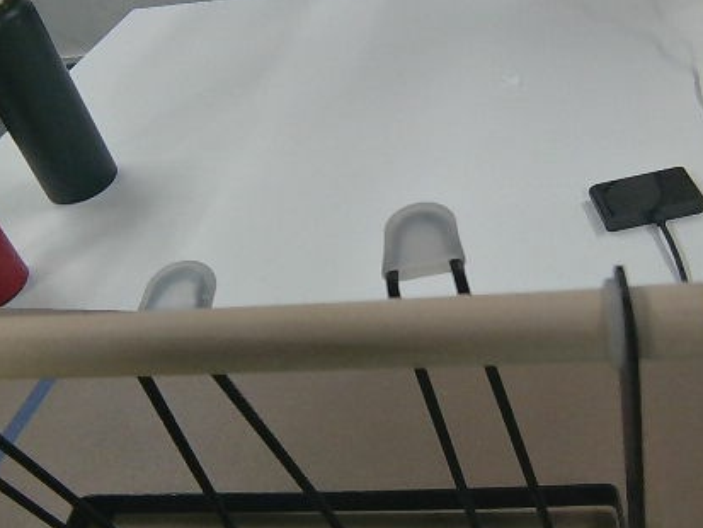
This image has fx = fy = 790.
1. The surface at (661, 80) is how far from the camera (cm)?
About 70.2cm
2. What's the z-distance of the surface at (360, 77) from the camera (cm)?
About 83.1cm
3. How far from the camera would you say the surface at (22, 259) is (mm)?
About 714mm
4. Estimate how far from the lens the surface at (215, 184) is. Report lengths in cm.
About 73.3cm
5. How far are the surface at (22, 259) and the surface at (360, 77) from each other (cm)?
About 37.4cm
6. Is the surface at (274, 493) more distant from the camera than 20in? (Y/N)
N
